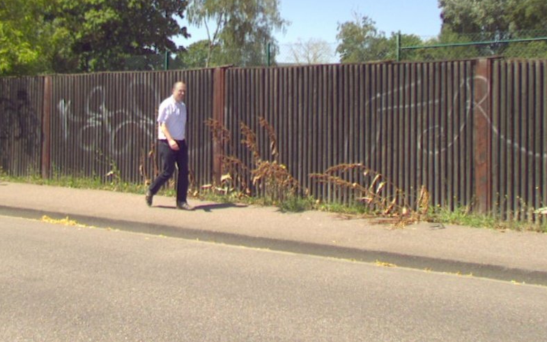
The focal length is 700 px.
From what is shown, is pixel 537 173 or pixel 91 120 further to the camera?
pixel 91 120

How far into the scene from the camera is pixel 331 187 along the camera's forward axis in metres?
10.4

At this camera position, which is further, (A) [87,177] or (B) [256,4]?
(B) [256,4]

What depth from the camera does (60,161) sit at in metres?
13.0

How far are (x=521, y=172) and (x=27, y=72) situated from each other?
10.6m

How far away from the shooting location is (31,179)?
13.2 metres

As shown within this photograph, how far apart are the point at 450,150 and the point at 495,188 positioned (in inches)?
27.5

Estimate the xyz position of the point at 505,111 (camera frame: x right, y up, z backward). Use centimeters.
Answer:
(289, 76, -933)

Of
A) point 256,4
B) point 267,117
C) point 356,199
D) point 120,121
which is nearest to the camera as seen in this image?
point 356,199

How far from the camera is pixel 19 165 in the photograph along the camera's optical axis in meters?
13.5

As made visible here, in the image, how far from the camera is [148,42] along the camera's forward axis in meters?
61.1

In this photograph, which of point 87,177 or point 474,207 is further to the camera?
point 87,177

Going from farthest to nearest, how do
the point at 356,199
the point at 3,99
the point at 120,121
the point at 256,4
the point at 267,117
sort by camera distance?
the point at 256,4, the point at 3,99, the point at 120,121, the point at 267,117, the point at 356,199

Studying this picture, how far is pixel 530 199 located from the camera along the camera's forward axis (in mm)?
9066

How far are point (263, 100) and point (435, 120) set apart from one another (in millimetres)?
2573

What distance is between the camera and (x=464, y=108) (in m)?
9.56

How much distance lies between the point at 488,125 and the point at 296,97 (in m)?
2.70

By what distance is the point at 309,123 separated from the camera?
10.5 metres

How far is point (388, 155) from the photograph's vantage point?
10.0 m

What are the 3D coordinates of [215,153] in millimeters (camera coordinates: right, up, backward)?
(-951, 263, -11303)

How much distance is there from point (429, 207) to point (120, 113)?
5.80 metres

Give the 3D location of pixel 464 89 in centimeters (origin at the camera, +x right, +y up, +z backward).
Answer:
(245, 105, -950)

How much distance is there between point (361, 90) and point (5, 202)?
222 inches
